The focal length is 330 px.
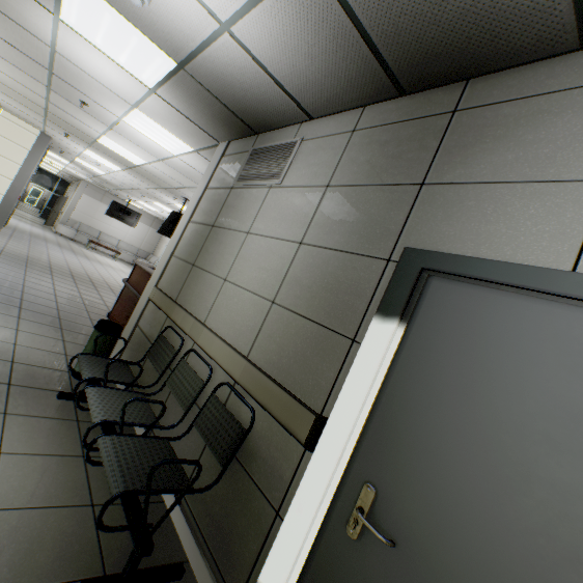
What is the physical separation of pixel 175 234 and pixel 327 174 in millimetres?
2591

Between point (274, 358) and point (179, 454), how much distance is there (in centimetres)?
113

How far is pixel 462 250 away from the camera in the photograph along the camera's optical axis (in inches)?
61.4

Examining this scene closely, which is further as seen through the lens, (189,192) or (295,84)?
(189,192)

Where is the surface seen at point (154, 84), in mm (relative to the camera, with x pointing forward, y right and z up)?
(3778, -1565, 2370)

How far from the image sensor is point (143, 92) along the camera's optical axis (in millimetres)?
4120

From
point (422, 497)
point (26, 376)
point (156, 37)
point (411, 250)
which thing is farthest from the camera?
point (26, 376)

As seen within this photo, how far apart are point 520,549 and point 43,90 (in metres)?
8.36

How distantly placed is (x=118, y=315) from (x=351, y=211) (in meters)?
5.33

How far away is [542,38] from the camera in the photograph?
1506mm

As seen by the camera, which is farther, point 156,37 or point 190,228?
point 190,228

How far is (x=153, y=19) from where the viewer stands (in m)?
2.68

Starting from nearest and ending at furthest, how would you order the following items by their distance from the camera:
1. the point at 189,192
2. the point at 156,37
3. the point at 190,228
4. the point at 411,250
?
the point at 411,250 < the point at 156,37 < the point at 190,228 < the point at 189,192

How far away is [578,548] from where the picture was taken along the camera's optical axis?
0.97m

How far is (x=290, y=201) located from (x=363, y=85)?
1000mm

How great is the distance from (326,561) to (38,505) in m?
1.68

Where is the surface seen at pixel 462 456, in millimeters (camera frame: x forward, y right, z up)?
(1254, 648, -624)

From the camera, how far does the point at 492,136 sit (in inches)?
65.4

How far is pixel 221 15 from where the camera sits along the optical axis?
7.53 feet

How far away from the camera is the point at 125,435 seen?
2159 millimetres

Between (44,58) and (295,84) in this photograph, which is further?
(44,58)

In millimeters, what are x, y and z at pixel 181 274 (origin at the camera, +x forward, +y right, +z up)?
(3873, -1269, 204)

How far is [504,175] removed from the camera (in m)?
1.54
